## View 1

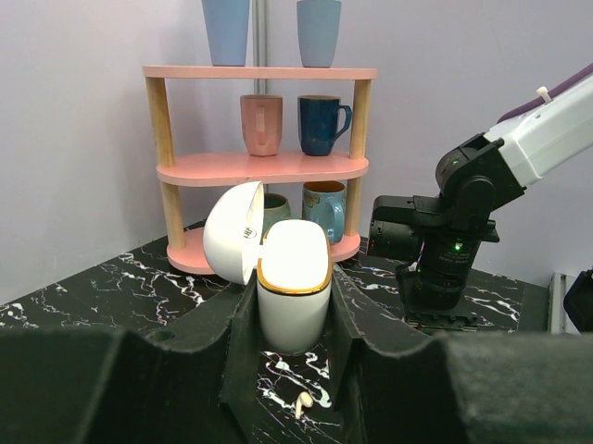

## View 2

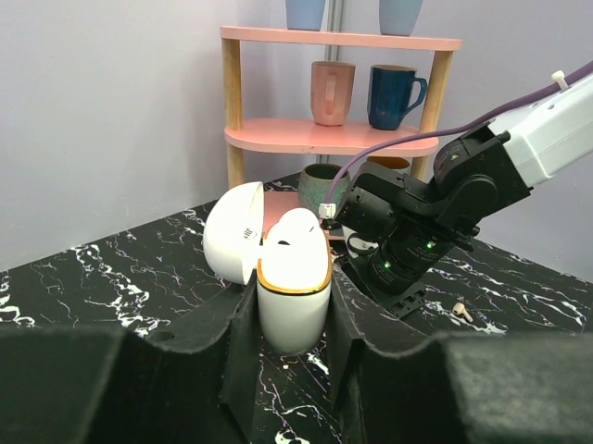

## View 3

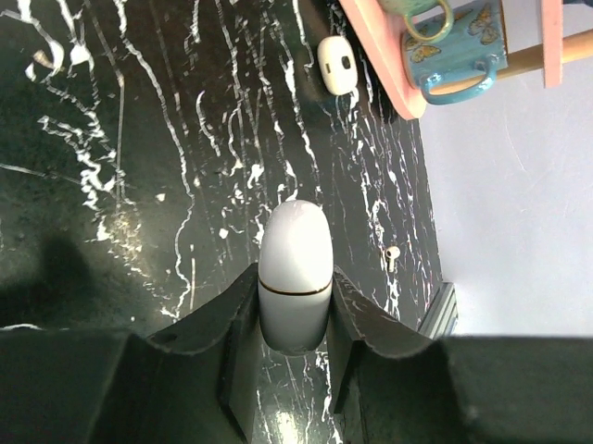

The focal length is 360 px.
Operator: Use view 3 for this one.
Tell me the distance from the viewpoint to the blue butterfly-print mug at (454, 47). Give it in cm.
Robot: The depth is 42.6 centimetres.
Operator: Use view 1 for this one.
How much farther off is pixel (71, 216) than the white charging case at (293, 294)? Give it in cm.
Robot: Pixel (71, 216) is 54.0 centimetres farther back.
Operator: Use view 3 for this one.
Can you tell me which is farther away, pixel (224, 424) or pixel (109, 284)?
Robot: Pixel (109, 284) sits farther back.
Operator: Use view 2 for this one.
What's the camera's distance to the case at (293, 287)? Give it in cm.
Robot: I'd say 10.0 centimetres.
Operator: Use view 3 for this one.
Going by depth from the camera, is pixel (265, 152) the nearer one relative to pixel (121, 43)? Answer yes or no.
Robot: no
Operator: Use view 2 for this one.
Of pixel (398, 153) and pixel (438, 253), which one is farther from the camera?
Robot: My answer is pixel (398, 153).
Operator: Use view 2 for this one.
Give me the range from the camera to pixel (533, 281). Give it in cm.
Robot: Around 62.6 centimetres.
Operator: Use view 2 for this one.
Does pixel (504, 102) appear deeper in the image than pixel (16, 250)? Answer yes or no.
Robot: yes
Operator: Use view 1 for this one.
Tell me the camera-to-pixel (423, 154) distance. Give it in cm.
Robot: Roughly 76.9 centimetres.
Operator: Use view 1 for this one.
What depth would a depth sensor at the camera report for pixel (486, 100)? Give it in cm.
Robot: About 67.5 centimetres.
